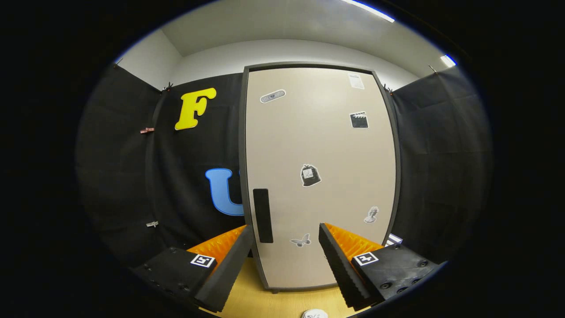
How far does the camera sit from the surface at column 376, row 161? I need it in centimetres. approximately 26.6 cm
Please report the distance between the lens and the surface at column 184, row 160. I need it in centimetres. approximately 60.7 cm
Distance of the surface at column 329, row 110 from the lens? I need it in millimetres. approximately 273 mm
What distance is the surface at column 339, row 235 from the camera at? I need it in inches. approximately 4.4 in
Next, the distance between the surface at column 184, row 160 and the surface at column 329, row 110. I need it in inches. approximately 27.6 in
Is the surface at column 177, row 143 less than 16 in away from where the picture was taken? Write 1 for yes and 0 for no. 0
